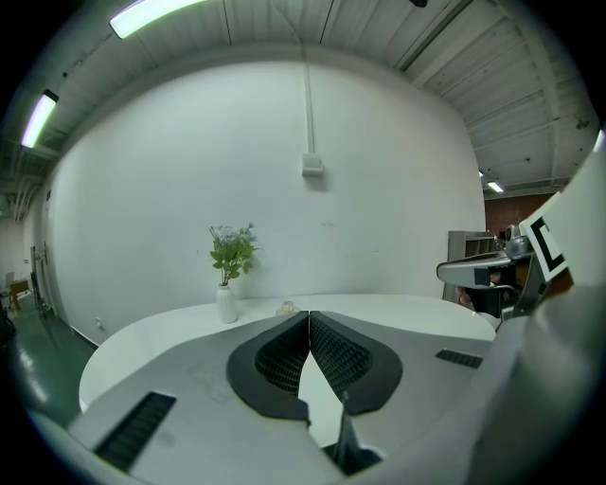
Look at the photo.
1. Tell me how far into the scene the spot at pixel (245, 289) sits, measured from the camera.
570 millimeters.
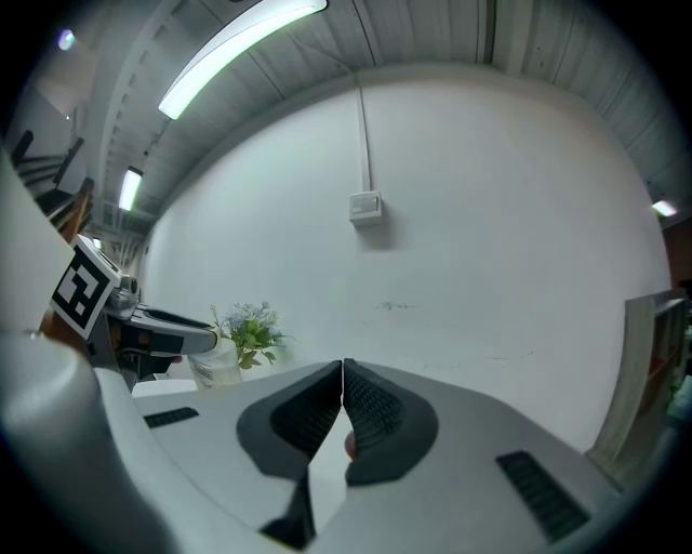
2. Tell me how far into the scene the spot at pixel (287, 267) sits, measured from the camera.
504 millimeters.
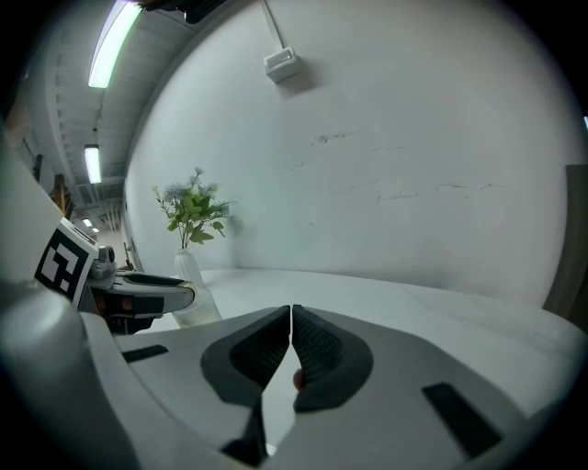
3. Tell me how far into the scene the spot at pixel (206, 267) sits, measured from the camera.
574 millimeters.
